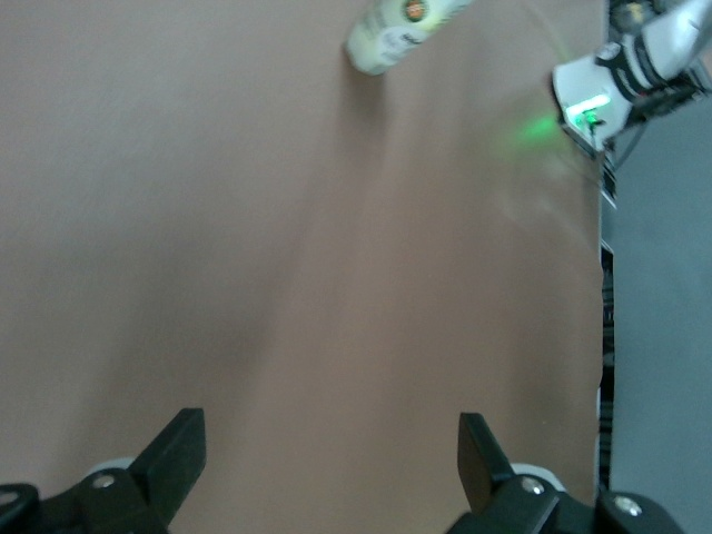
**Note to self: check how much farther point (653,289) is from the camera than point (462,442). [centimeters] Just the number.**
76

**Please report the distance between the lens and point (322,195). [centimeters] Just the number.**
50

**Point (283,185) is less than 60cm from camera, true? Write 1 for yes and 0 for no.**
1

